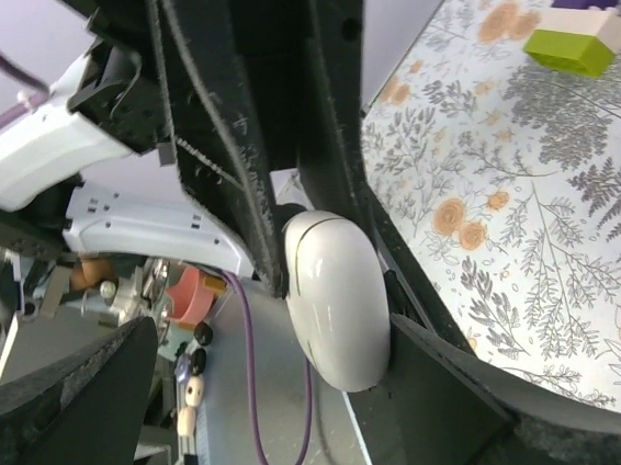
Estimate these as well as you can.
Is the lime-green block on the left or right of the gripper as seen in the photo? Right.
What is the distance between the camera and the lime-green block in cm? Approx. 37.5 centimetres.
